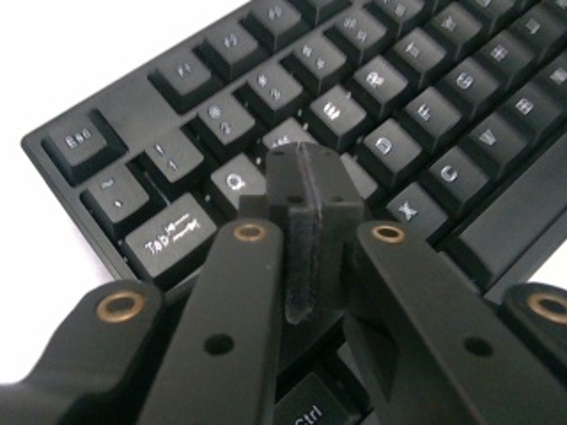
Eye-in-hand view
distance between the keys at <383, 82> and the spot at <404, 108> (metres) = 0.011
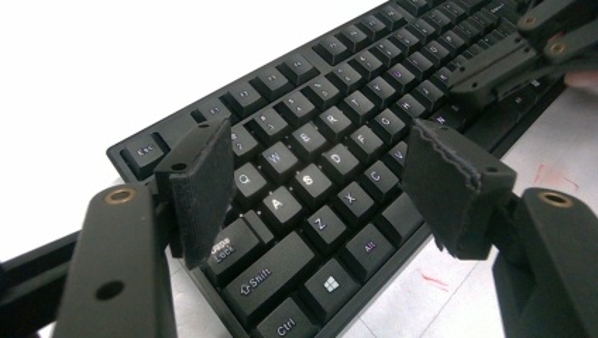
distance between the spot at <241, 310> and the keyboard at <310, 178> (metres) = 0.063
